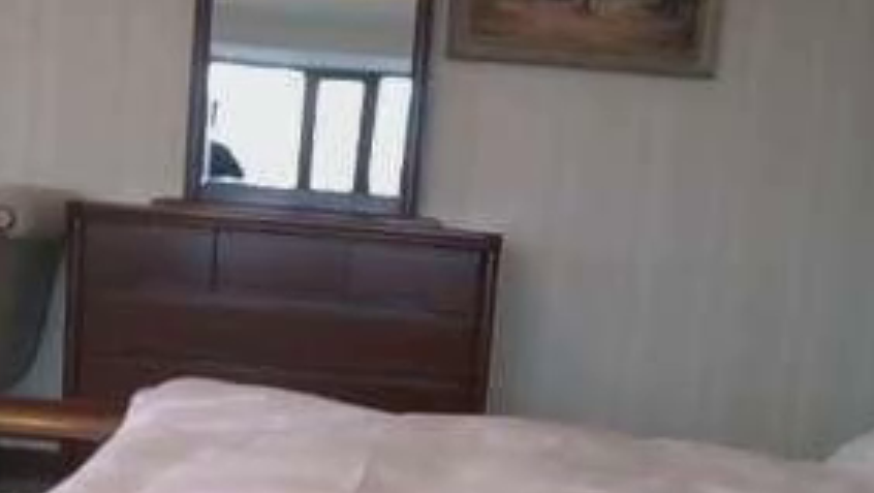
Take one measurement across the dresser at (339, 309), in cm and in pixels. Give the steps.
Real size ≈ 114.7 cm
Endpoints: (66, 299), (493, 316)
Apparent size = sqrt((493 - 66)^2 + (316 - 299)^2) = 427 px
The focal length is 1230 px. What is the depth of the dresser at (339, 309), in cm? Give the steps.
Depth = focal length * real size / apparent size = 1230 * 114.7 / 427 = 330.4 cm
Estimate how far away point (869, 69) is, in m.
3.629
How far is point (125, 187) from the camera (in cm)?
371.2
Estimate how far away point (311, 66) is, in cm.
362.3
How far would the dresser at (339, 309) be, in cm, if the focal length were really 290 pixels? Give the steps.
Depth = focal length * real size / apparent size = 290 * 114.7 / 427 = 77.9 cm
